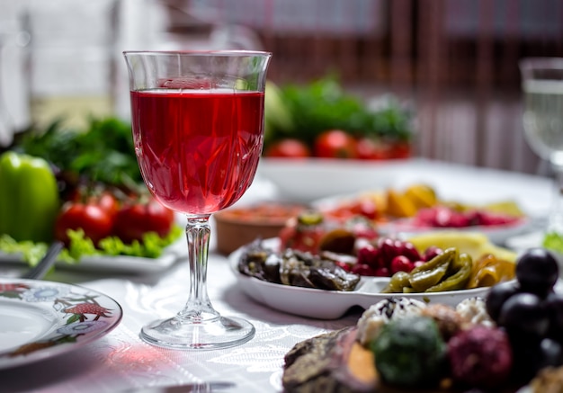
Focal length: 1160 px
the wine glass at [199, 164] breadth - 78 mm.
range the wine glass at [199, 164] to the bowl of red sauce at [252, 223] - 272 mm.
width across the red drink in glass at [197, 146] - 84 mm.
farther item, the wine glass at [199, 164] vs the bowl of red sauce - The bowl of red sauce.
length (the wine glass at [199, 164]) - 198 mm.
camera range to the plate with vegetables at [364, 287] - 828 mm.
